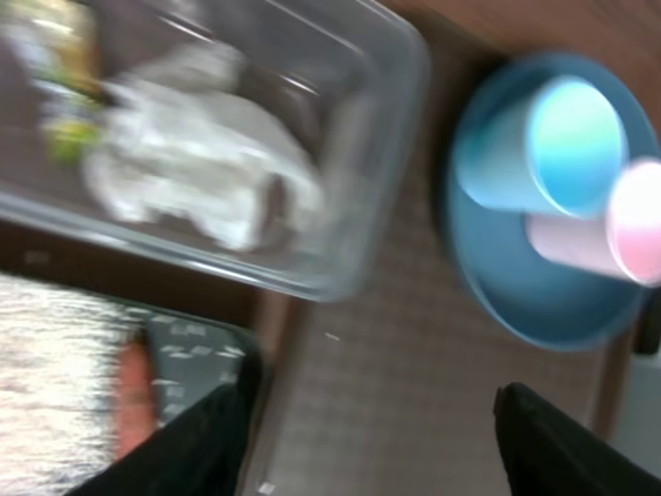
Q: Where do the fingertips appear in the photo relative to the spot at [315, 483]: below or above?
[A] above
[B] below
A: [A] above
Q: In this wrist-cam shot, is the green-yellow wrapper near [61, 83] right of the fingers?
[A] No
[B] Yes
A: [A] No
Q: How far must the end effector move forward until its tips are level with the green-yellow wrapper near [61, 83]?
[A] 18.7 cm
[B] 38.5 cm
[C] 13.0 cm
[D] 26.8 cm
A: [C] 13.0 cm
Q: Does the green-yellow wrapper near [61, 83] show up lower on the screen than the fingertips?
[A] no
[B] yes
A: [A] no
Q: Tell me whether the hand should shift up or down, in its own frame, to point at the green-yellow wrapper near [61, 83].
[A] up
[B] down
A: [A] up
